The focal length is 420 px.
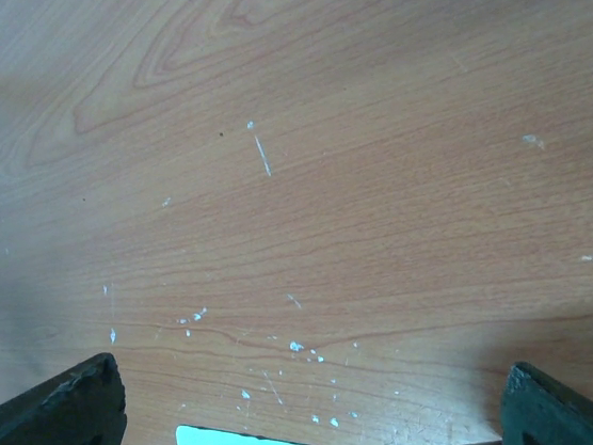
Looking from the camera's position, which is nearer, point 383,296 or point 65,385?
point 65,385

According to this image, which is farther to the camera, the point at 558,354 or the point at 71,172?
the point at 71,172

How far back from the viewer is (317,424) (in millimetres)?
222

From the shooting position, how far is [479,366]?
0.17 metres

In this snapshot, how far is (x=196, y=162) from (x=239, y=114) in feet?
0.15

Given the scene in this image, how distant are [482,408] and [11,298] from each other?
0.50 meters

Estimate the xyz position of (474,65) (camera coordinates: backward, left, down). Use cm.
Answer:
(-16.2, -6.9, -6.1)

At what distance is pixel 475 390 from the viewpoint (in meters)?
0.17

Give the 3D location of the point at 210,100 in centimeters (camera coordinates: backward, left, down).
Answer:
(-25.2, 5.1, -7.3)

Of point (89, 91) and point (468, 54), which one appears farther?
point (89, 91)

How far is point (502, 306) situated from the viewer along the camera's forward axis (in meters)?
0.16

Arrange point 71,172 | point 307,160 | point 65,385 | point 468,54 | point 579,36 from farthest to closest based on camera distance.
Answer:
point 71,172, point 307,160, point 468,54, point 579,36, point 65,385

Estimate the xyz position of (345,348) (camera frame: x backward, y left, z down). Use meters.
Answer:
(-0.208, -0.024, 0.063)

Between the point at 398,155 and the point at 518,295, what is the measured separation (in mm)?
75

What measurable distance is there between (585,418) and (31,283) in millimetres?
492

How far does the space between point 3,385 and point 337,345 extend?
0.51m

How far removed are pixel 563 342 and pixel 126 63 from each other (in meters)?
0.31

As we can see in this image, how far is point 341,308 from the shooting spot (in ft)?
0.68

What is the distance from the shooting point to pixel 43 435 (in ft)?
0.22

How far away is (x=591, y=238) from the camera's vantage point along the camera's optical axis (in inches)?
5.61

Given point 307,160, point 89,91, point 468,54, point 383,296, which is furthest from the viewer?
point 89,91

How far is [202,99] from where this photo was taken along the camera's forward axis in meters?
0.26

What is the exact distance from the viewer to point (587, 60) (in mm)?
140
